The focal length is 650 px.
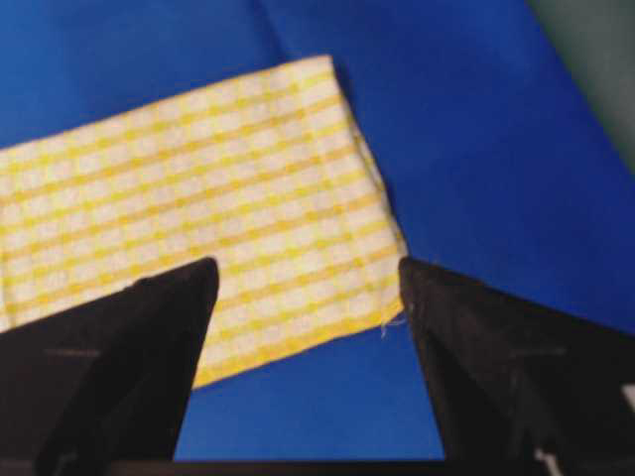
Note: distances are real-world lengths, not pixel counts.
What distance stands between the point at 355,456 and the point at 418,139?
0.155 metres

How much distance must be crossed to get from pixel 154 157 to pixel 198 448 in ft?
0.452

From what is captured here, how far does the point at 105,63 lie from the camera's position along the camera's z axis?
335 millimetres

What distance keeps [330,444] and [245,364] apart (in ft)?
0.163

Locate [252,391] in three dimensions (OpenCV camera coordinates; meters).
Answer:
(-0.026, 0.062, 0.278)

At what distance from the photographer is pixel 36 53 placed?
1.108 feet

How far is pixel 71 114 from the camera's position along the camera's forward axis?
1.062 ft

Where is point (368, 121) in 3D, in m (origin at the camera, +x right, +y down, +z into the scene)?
(0.028, -0.063, 0.325)

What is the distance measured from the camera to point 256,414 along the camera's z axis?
0.274m

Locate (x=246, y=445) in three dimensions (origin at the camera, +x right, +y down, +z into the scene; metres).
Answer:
(-0.028, 0.083, 0.270)

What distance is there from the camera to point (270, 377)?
280 mm

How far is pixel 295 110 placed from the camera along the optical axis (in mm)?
321

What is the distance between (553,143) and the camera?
32.4 centimetres

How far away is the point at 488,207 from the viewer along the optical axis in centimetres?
30.9

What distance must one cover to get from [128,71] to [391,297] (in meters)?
0.179

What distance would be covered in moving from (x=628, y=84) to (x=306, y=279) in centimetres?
18.7

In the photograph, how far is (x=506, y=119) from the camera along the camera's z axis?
0.329m

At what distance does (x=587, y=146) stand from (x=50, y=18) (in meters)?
0.289
